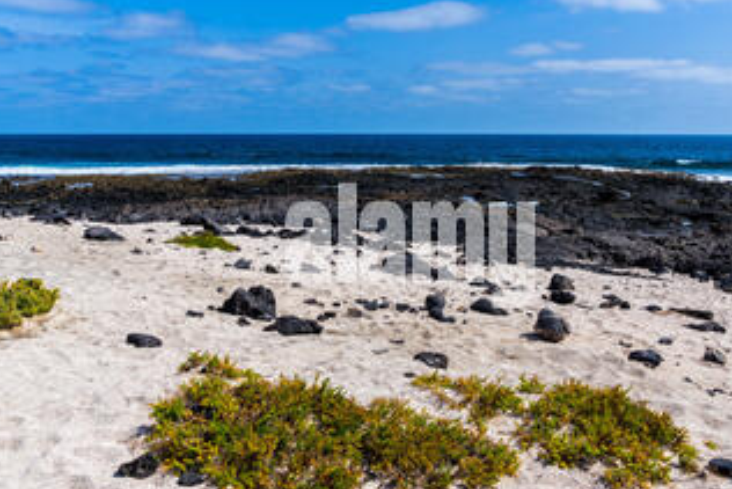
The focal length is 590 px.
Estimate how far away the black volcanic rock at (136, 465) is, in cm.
503.9
